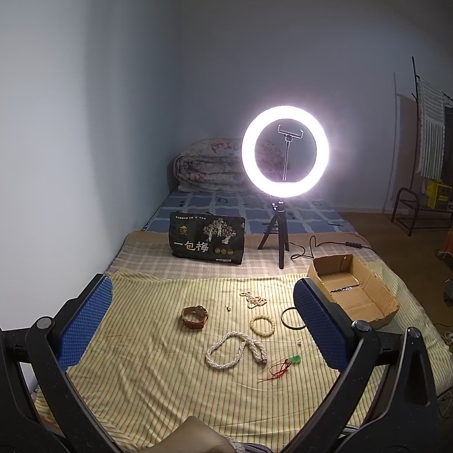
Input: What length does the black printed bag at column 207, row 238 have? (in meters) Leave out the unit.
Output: 0.24
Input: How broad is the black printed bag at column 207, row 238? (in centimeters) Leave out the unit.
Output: 15
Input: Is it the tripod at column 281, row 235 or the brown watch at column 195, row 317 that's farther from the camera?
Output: tripod
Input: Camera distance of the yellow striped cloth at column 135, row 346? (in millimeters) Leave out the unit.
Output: 382
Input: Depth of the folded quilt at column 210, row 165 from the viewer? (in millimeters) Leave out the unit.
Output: 1341
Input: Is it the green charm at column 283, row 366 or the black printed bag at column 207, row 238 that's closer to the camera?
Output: green charm
